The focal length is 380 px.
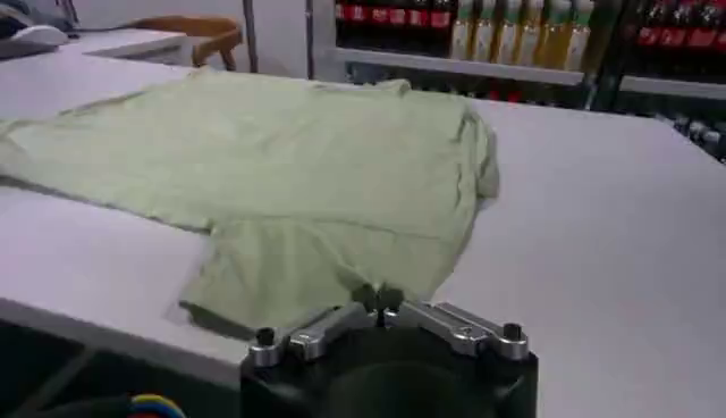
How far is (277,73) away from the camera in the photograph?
6.925 ft

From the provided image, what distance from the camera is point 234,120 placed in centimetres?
51.8

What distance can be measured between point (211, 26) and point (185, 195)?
5.790 ft

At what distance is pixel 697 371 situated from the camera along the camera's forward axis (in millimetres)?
212

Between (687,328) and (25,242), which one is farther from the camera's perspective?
(25,242)

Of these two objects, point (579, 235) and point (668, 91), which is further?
point (668, 91)

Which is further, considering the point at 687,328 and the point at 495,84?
the point at 495,84

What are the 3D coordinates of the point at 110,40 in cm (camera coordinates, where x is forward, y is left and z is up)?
(102.2, 70.7, 48.3)

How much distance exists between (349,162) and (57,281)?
0.274 m

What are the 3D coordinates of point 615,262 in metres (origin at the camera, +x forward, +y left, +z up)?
(0.292, -0.195, -0.036)

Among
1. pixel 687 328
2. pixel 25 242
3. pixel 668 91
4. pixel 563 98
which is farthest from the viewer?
pixel 563 98

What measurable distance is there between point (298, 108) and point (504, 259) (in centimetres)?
40.4

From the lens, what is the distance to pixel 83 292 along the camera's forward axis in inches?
9.58

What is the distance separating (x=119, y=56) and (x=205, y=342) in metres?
1.042

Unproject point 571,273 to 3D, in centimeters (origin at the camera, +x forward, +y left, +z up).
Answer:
(27.9, -15.2, -4.2)

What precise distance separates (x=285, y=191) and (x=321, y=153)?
0.094 m

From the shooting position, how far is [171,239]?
11.57 inches

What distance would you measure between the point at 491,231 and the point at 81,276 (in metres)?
0.312

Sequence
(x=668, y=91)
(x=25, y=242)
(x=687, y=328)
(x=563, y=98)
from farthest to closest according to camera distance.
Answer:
(x=563, y=98) → (x=668, y=91) → (x=25, y=242) → (x=687, y=328)

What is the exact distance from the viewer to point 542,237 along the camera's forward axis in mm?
316

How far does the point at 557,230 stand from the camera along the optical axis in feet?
1.075

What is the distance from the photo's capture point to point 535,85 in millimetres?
1382

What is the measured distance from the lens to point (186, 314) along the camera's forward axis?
231mm
